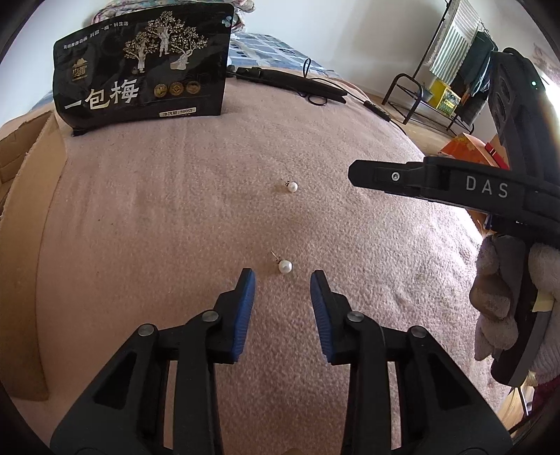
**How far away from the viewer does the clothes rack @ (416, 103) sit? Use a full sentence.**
The range from the camera to the clothes rack @ (416, 103) is 1.256m.

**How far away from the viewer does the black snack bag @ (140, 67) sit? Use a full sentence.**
The range from the camera to the black snack bag @ (140, 67) is 0.155m.

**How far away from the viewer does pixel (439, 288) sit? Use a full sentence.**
The range from the camera to pixel (439, 288) is 0.165m.

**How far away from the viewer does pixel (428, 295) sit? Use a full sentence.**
The range from the camera to pixel (428, 295) is 0.158m.

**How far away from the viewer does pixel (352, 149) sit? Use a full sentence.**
The range from the camera to pixel (352, 149) is 0.259m.

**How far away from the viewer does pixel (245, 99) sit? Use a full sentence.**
The range from the camera to pixel (245, 99) is 0.281m.

